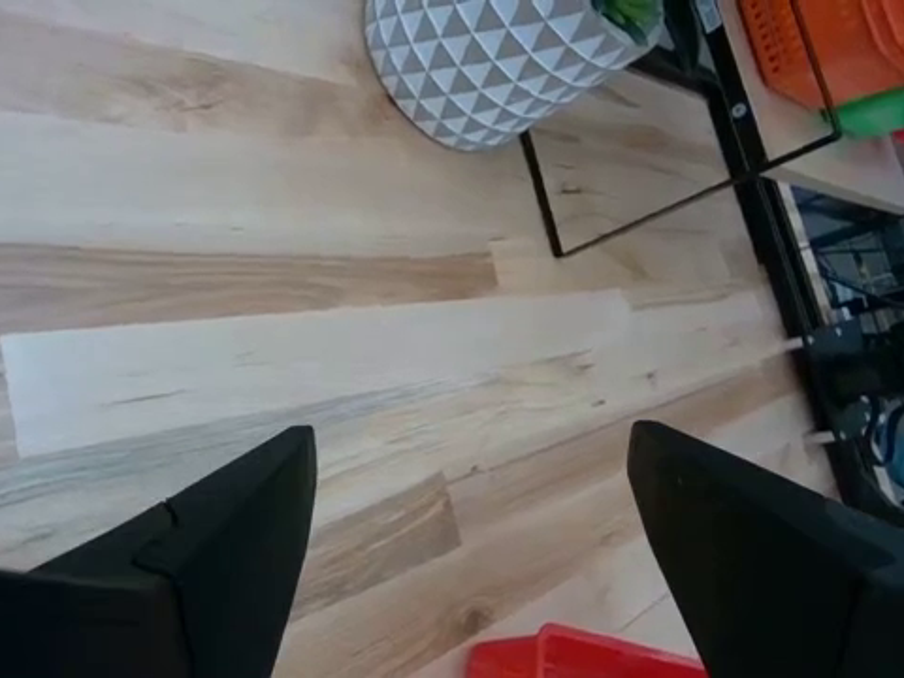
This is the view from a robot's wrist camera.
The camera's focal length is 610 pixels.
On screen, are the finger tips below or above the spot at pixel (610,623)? In the shot, the finger tips are above the spot at pixel (610,623).
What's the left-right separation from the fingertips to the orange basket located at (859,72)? Roughly 25.1 cm to the right.
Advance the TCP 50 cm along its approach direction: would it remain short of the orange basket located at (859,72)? nope
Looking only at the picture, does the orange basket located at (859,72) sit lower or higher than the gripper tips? The orange basket located at (859,72) is higher in the picture.
